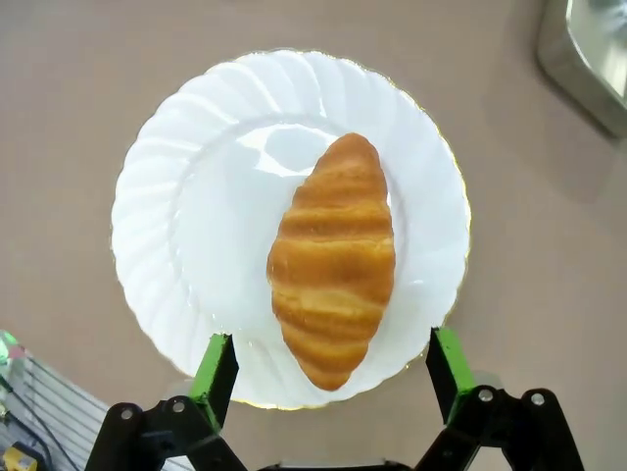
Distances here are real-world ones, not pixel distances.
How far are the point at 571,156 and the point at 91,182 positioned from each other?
347 mm

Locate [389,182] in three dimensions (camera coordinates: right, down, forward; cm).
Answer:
(4.4, -3.6, 20.3)

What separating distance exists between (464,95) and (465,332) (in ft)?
0.526

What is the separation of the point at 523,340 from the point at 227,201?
0.768 feet

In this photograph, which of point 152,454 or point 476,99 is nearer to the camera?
point 152,454

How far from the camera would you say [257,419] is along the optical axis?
0.240 metres

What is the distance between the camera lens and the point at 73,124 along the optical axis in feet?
0.670

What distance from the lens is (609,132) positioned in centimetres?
20.2

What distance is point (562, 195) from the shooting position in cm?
21.1

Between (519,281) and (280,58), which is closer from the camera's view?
(280,58)

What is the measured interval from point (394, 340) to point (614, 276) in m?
0.207

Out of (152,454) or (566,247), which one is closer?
(152,454)

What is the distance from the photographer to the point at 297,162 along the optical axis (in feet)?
0.670

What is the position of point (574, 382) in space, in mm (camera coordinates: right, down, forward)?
(233, 124, 236)

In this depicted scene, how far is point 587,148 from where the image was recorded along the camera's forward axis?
205mm

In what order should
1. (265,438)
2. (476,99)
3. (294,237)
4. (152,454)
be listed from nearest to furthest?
(152,454) < (294,237) < (476,99) < (265,438)

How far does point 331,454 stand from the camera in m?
0.245

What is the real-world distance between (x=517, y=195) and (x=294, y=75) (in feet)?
0.542

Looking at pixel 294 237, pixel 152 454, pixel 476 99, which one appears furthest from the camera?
pixel 476 99

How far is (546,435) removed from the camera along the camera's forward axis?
6.8cm

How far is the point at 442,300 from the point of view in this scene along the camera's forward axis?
0.688ft

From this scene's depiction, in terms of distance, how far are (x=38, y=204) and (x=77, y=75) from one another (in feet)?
0.339

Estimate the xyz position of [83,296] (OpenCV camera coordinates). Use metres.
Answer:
(-0.175, 0.040, 0.226)
